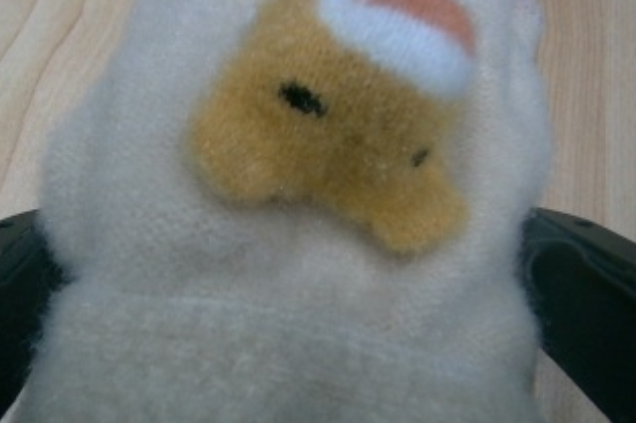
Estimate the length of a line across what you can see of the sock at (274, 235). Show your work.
Real size ≈ 8.1 cm
Opposite edges: (49, 235), (519, 235)
Apparent size = 519 − 49 = 470 px
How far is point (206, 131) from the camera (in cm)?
6.4
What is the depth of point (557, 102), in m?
0.117
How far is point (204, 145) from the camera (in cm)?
6.3
